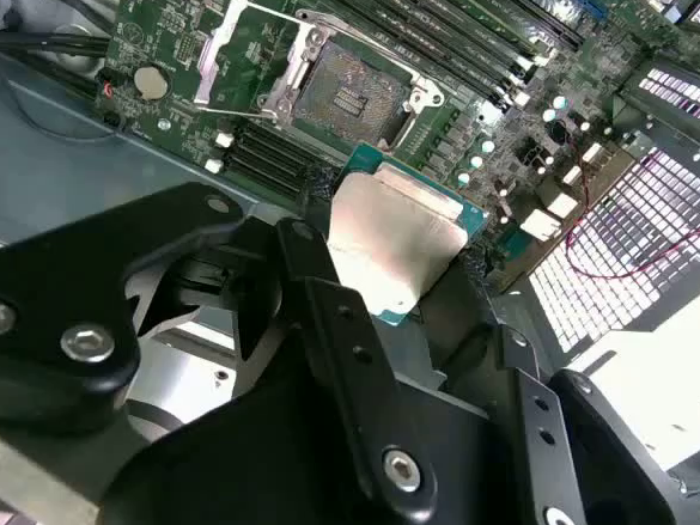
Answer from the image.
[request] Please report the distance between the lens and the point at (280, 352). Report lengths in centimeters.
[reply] The camera is 9.2 cm from the point at (280, 352).
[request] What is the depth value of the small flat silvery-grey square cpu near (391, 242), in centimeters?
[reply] It's 14.6 cm away.
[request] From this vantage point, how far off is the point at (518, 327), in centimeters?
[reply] 29.8 cm.
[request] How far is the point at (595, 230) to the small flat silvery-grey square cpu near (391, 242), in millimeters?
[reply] About 201 mm apart.
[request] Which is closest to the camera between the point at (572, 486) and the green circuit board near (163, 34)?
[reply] the point at (572, 486)
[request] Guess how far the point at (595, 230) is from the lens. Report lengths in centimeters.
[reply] Somewhere near 29.2 cm.
